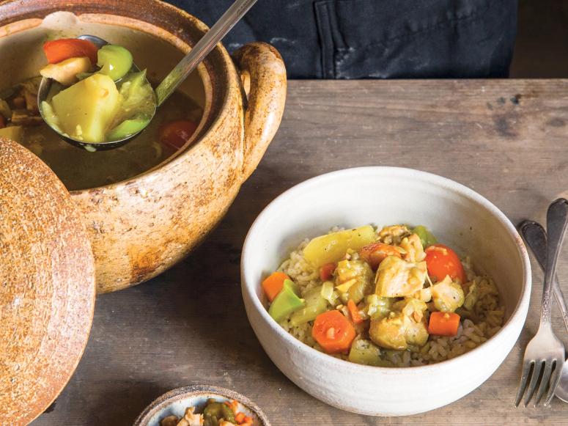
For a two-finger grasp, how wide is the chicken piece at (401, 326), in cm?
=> 3 cm.
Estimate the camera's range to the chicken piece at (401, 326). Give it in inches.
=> 26 in.
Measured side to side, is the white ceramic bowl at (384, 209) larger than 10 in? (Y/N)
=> N.
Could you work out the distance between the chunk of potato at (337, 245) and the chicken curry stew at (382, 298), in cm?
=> 7 cm.
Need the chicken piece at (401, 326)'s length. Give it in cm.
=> 4 cm.
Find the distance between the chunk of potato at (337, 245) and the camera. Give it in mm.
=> 735 mm.
